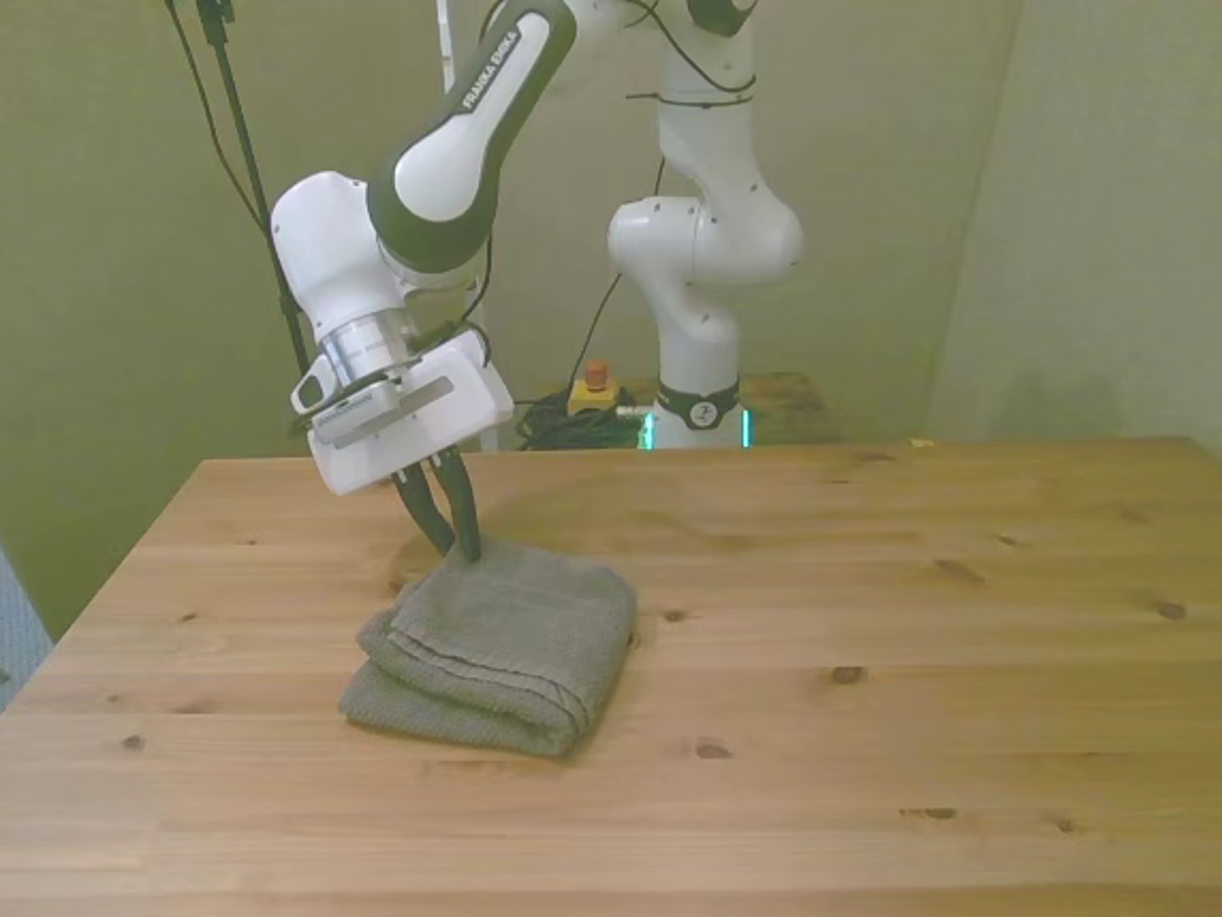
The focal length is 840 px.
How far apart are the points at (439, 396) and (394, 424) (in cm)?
5.4
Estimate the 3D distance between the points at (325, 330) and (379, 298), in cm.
5.2
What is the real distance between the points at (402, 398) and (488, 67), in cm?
27.0
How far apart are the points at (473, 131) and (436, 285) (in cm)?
13.2
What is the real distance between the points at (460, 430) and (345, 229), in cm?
19.1
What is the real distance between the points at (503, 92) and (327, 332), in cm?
23.7
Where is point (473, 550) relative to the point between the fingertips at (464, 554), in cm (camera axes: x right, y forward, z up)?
1.0, -1.8, 0.5
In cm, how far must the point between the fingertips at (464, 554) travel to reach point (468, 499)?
5.3
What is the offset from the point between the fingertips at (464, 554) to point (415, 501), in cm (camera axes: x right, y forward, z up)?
-4.3, -0.8, 4.8
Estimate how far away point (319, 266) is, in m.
0.693
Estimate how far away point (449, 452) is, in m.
0.727
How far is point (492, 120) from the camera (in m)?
0.651
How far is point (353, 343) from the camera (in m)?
0.699
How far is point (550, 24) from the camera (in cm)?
67.5
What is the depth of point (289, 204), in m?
0.693
